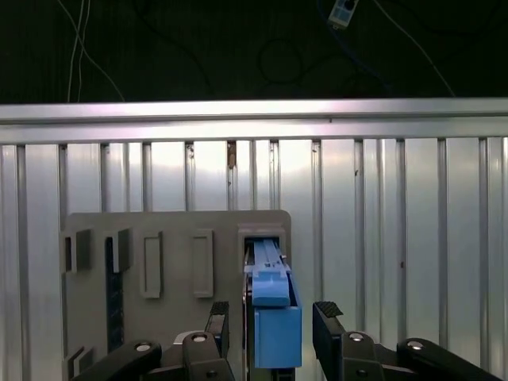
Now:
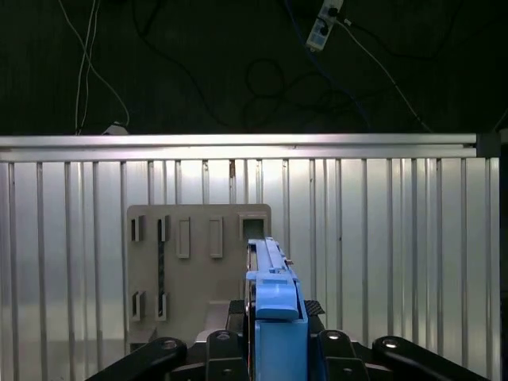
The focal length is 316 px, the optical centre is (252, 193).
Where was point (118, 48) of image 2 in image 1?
[114, 30]
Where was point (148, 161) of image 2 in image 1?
[102, 144]
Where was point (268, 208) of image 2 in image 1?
[287, 217]
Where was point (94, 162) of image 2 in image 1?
[19, 145]
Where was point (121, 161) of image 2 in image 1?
[60, 144]
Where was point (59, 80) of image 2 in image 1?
[49, 68]
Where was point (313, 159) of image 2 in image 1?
[360, 140]
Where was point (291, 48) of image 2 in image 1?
[311, 25]
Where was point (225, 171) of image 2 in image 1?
[220, 159]
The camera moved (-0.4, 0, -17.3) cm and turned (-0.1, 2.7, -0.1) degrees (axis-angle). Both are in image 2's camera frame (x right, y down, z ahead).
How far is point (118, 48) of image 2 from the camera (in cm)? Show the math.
Match in image 1: (114, 30)
Lens distortion: small
Corrected for the turn = (114, 30) rotated by (0.1, -2.7, 0.1) degrees = (96, 25)
Parallax in y = 25 - 48 = -23 px
Pixels from centre = 25 - 193 = -168 px
Depth = (focal length * move down - pixels from centre * move ahead) / parallax = (316 * 0 - (-168) * (-17.3)) / (-23) = (0 - 2906.4) / (-23) = -2906.4 / (-23) = 126.4 cm
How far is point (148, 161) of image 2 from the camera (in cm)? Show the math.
Match in image 1: (102, 144)
Lens distortion: small
Corrected for the turn = (102, 144) rotated by (0.1, -2.7, 0.1) degrees = (83, 142)
Parallax in x = 83 - 148 = -65 px
Pixels from centre = 83 - 252 = -169 px
Depth = (focal length * move right - pixels from centre * move ahead) / parallax = (316 * (-0.4) - (-169) * (-17.3)) / (-65) = (-126.4 - 2923.7) / (-65) = -3050.1 / (-65) = 46.9 cm
